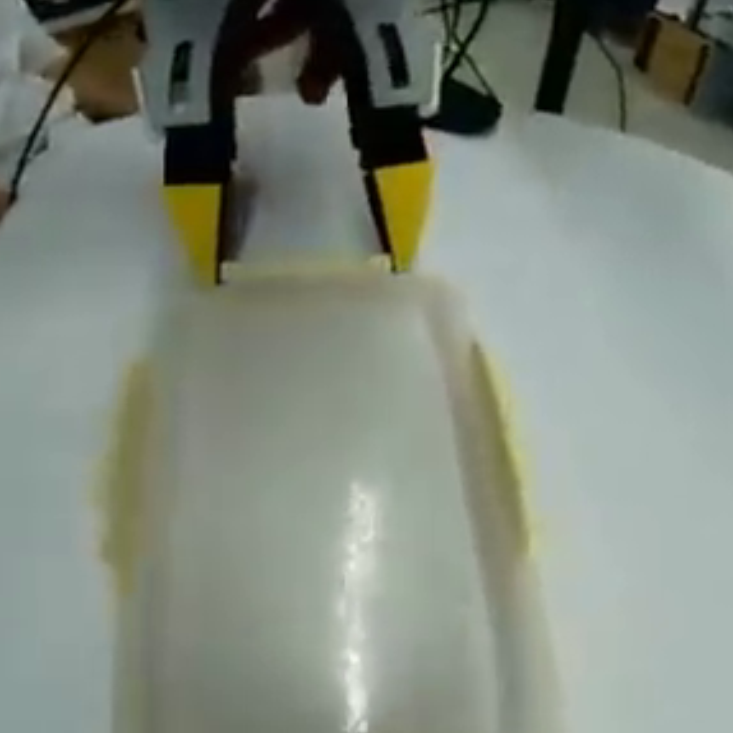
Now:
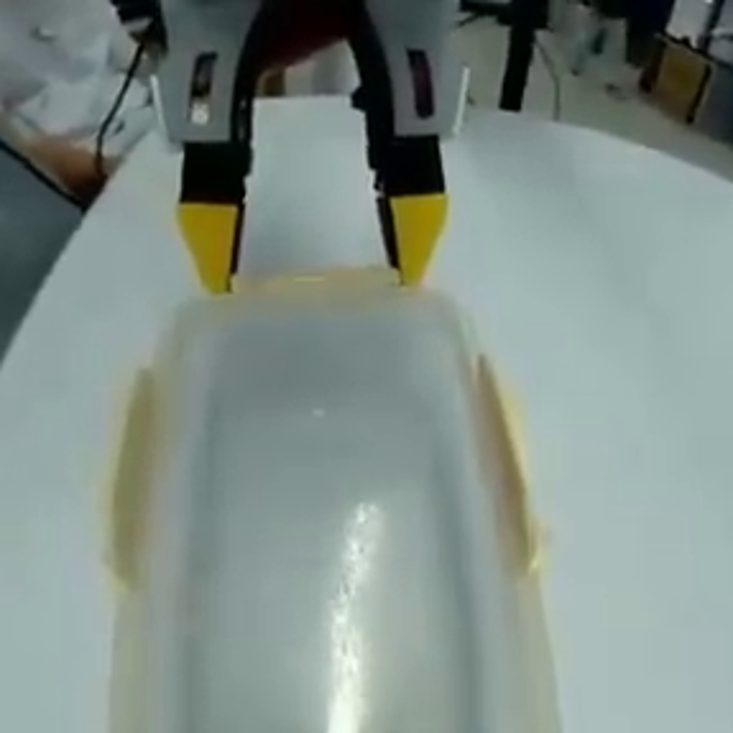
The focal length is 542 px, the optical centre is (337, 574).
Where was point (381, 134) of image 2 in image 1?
moved
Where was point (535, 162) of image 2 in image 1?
[650, 222]
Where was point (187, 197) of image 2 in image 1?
moved
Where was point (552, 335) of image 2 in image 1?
out of view
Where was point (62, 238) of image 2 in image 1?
out of view
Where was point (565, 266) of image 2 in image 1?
out of view
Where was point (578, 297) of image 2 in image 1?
out of view
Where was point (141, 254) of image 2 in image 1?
out of view
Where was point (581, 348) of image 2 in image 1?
out of view
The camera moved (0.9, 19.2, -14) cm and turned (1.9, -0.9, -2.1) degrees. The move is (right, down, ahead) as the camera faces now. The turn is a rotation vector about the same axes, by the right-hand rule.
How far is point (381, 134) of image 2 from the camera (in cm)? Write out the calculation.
Same point in image 1: it moved, so can't triangulate
Estimated depth: about 13.7 cm
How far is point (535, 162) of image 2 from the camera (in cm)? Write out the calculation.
Same point in image 1: (650, 222)
Lens distortion: too large to triangulate
Estimated depth: about 37.0 cm
